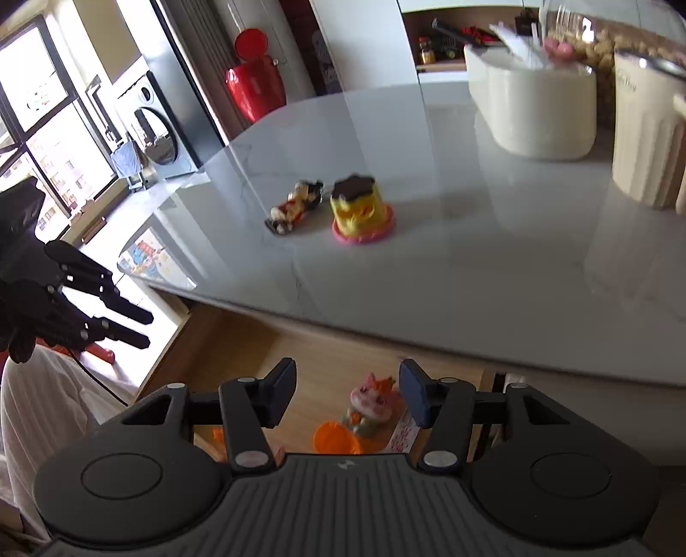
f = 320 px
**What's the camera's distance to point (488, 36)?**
Roughly 109.6 cm.

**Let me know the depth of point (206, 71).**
The camera is 132.1 cm from point (206, 71).

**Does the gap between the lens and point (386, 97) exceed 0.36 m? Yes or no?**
Yes

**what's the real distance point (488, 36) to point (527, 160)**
~147.7 cm

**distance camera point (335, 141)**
It's about 44.8 cm away.

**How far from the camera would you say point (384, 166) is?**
Point (384, 166) sits about 34.8 cm away.

